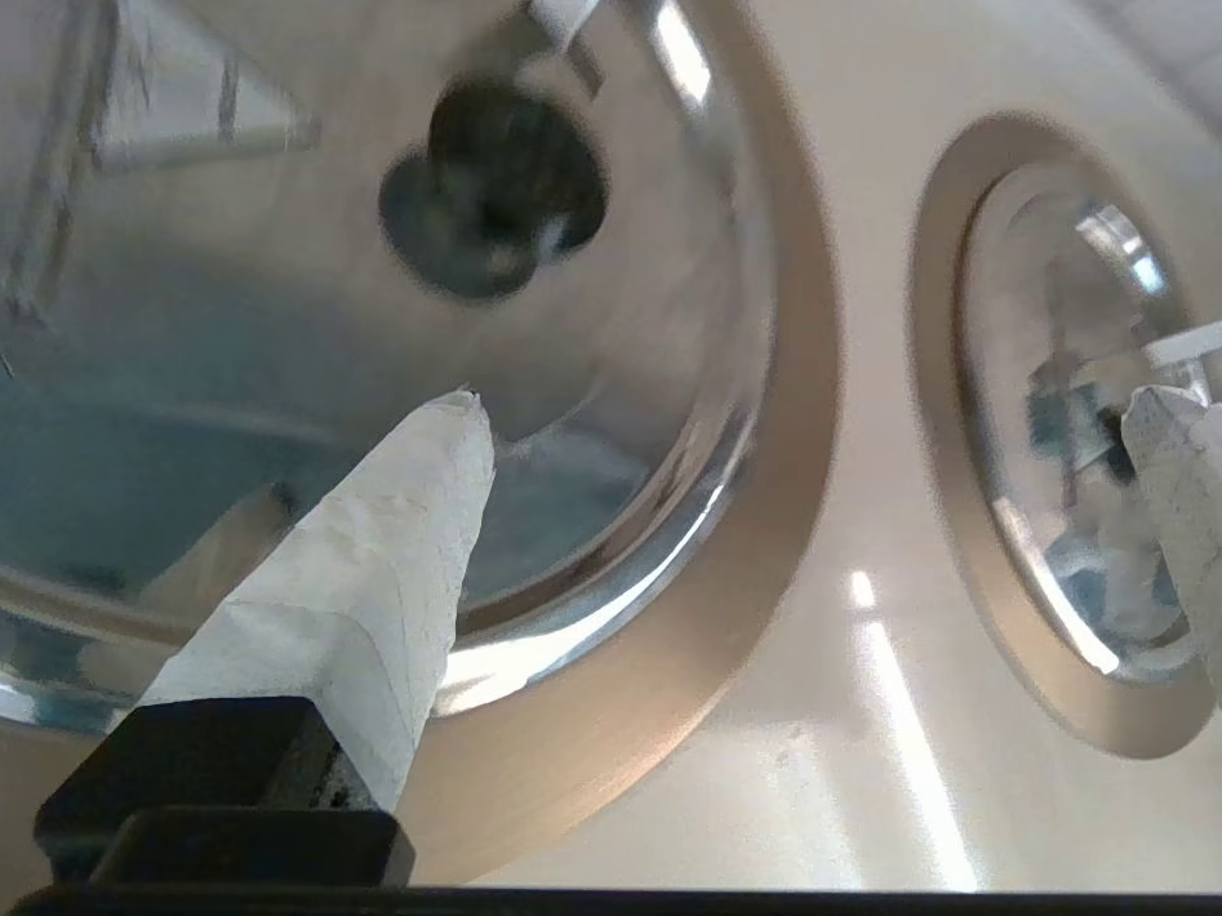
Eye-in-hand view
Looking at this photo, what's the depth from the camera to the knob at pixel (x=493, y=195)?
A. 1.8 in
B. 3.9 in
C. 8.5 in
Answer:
C
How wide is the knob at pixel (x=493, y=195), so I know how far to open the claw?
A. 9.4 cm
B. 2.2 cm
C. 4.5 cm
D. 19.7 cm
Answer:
C
